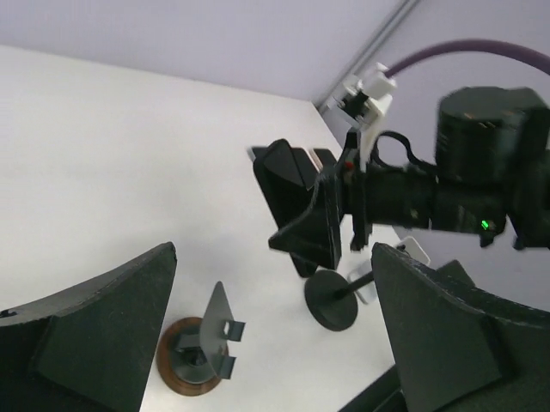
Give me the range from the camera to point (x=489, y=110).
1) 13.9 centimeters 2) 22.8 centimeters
2
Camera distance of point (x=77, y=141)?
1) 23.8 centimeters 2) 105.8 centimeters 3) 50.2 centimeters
3
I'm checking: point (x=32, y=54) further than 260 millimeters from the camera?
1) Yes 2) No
1
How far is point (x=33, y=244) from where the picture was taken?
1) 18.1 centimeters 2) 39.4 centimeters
2
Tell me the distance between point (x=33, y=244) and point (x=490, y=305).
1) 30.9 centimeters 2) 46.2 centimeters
2
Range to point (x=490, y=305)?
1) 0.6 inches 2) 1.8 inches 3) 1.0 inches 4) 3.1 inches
4
